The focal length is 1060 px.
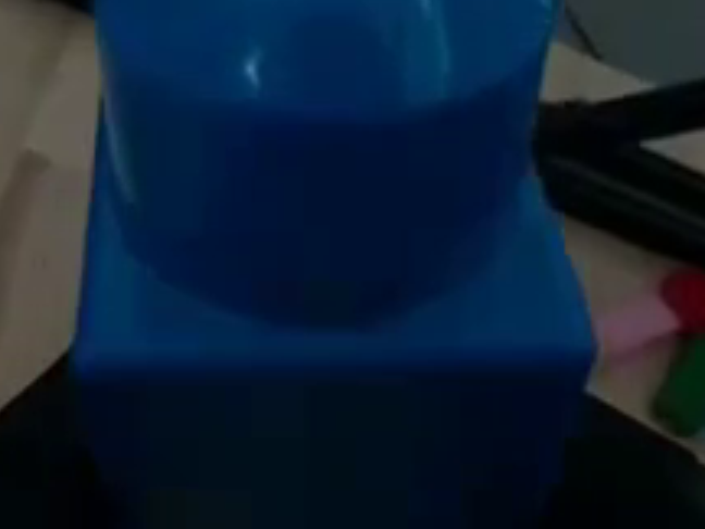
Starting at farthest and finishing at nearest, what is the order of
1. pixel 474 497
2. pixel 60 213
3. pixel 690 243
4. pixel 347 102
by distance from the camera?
pixel 690 243
pixel 60 213
pixel 474 497
pixel 347 102

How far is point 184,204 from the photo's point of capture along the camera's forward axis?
6.3cm

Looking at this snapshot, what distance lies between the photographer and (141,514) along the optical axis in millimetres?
76

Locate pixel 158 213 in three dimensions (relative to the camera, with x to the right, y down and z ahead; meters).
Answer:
(-0.012, -0.003, 0.064)

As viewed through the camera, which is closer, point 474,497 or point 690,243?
point 474,497

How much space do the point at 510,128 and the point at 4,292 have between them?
1.304 ft

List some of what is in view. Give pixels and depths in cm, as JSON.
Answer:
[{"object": "small blue block", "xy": [318, 256], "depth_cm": 6.4}]

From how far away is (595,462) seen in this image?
0.079 metres

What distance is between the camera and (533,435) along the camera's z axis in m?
0.075

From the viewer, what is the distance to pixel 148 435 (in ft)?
0.230

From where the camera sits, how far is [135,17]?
5.7 centimetres

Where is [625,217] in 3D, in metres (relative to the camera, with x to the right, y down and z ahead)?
(0.160, -0.029, 0.660)

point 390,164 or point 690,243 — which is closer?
point 390,164

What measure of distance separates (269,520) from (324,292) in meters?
0.020

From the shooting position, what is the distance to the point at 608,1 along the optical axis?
2886 mm

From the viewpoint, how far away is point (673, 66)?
281.0 centimetres

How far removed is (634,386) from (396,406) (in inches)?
21.16
